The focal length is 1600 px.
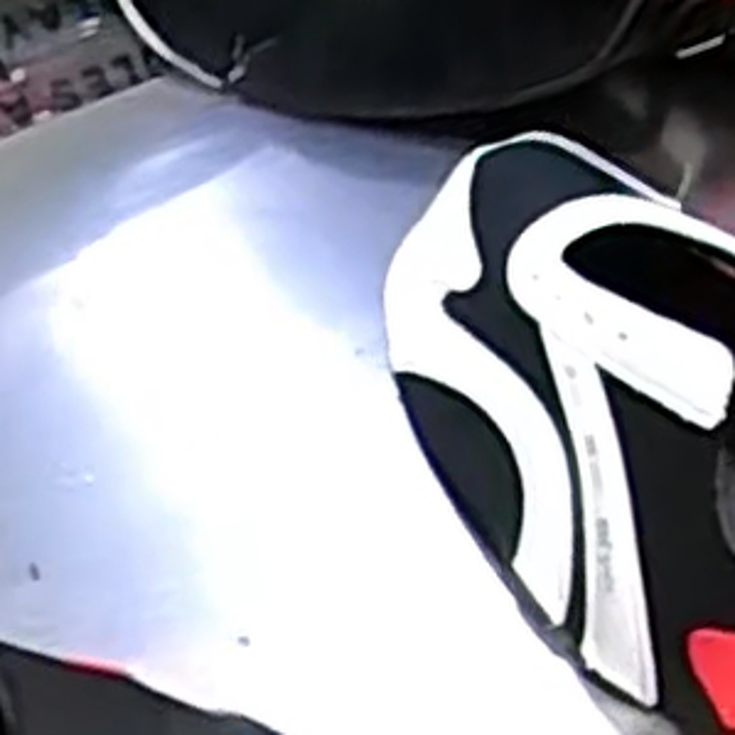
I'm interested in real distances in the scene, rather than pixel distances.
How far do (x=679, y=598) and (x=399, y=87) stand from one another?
24.7 centimetres

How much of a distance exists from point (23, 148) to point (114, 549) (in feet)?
0.56

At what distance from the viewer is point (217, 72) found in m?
0.57

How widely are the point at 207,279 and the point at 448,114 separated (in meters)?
0.11

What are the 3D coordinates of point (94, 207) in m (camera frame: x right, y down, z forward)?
(-0.090, -0.053, 0.530)

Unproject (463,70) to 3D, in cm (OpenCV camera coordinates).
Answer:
(3.3, -10.3, 55.3)

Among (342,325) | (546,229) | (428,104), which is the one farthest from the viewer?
(428,104)

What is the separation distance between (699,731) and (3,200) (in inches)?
11.28

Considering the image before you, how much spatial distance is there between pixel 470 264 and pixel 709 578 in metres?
0.14

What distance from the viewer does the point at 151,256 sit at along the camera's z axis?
1.661 feet

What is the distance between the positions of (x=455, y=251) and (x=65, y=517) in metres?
0.14

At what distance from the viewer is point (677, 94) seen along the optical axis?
56.8 cm

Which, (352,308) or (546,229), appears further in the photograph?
(352,308)

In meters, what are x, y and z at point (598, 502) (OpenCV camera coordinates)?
(0.056, 0.033, 0.390)

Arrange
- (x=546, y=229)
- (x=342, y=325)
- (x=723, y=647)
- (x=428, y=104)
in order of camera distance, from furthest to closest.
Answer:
(x=428, y=104), (x=342, y=325), (x=546, y=229), (x=723, y=647)

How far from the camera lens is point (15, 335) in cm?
49.0

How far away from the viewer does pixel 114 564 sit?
17.26 inches

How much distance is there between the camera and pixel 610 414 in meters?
0.40

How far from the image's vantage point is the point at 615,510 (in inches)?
15.24

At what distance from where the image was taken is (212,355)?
484 mm

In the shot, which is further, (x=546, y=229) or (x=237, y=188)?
(x=237, y=188)

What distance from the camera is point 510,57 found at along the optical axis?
1.785 feet

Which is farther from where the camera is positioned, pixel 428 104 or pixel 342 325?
pixel 428 104
